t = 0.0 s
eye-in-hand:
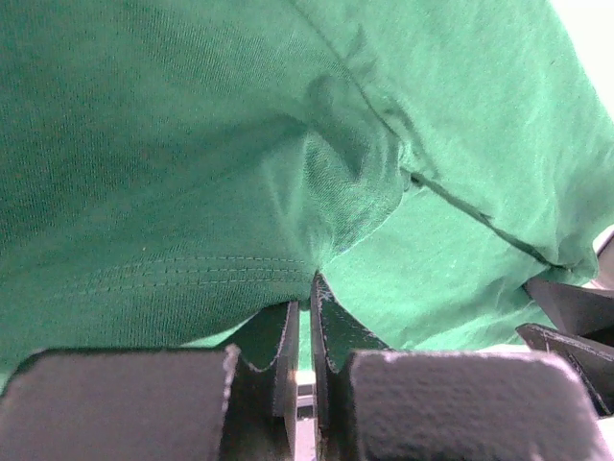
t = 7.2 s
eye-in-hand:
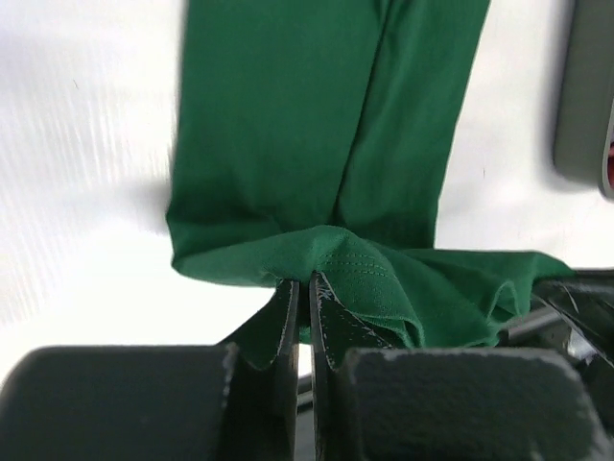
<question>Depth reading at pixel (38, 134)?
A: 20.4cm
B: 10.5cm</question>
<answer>A: 20.4cm</answer>
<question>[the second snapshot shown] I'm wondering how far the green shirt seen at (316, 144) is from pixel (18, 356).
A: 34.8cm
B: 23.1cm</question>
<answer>B: 23.1cm</answer>
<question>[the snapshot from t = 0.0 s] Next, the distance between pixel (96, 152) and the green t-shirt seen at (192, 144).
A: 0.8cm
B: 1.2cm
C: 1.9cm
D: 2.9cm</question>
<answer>D: 2.9cm</answer>
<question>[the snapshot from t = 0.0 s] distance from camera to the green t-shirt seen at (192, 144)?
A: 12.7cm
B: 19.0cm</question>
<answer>A: 12.7cm</answer>
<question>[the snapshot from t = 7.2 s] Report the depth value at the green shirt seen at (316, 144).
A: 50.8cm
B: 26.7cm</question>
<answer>B: 26.7cm</answer>
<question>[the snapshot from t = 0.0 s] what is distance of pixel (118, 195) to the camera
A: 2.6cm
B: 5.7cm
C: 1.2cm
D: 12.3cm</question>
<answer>D: 12.3cm</answer>
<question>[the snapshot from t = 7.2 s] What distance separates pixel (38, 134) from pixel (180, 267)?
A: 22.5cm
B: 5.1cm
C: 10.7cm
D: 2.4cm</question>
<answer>C: 10.7cm</answer>
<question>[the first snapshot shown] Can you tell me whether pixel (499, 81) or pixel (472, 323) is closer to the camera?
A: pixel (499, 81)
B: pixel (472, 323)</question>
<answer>A: pixel (499, 81)</answer>
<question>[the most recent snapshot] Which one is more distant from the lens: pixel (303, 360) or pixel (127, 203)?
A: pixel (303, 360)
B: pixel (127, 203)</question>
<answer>A: pixel (303, 360)</answer>
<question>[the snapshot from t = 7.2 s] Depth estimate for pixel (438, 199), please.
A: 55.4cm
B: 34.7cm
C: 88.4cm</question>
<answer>B: 34.7cm</answer>
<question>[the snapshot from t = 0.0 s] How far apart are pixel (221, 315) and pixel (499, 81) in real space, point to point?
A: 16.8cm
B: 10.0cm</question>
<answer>A: 16.8cm</answer>
